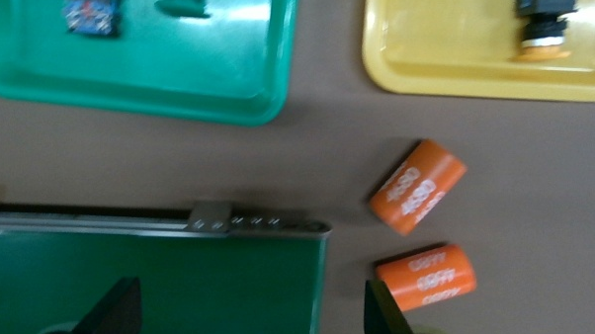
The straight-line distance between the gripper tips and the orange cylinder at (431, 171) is 22.2 centimeters.
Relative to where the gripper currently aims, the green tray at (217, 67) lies 4.3 centimeters to the left and 11.2 centimeters up.
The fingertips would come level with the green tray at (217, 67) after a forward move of 18.3 centimeters.
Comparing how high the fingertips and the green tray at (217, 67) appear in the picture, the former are lower.
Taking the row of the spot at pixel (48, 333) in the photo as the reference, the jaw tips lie above it.
